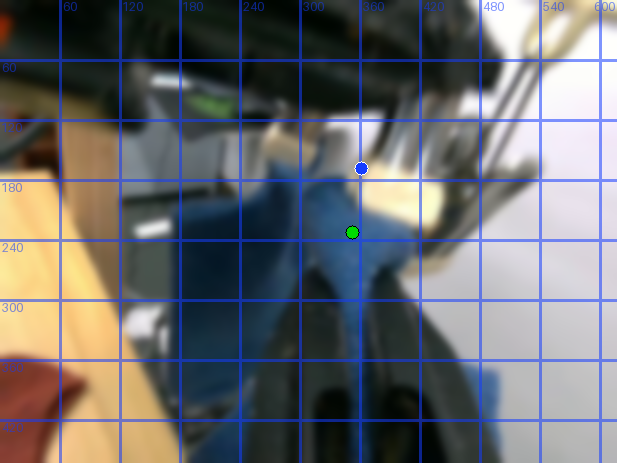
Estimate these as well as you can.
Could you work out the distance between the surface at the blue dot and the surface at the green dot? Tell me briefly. 2.3cm or so.
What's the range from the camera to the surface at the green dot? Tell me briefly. Somewhere near 8.1cm.
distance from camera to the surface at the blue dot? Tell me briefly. Close to 9.6cm.
